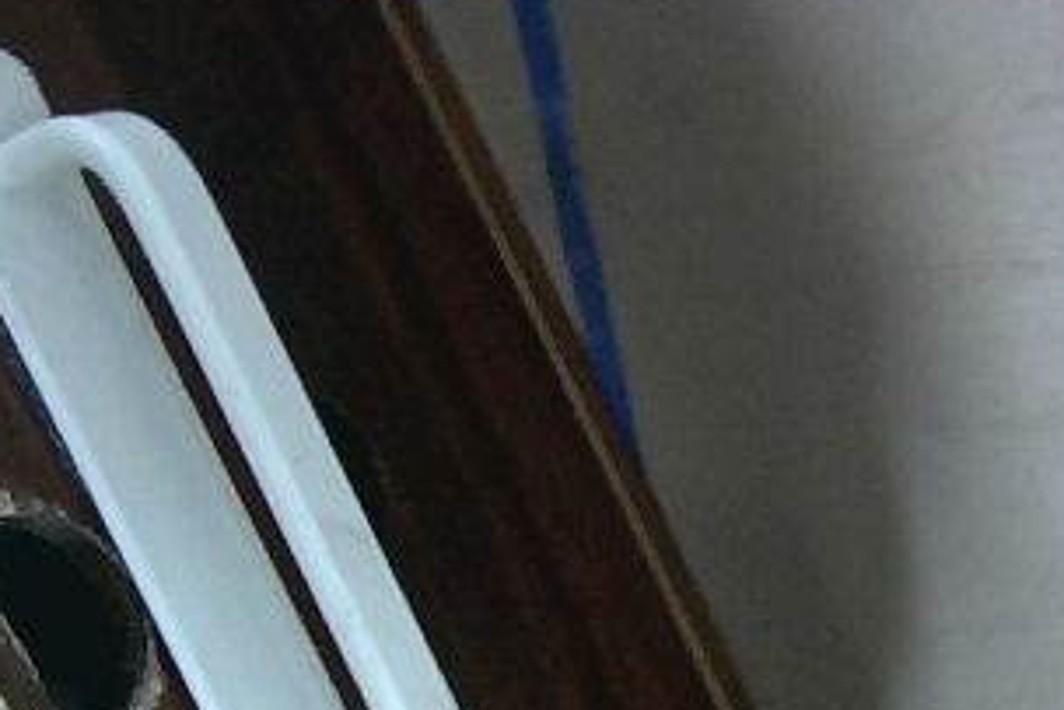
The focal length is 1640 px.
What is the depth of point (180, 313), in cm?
26.4
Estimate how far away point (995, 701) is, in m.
0.42
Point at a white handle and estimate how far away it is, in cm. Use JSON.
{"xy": [8, 162], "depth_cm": 26.4}
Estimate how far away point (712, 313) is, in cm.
40.8
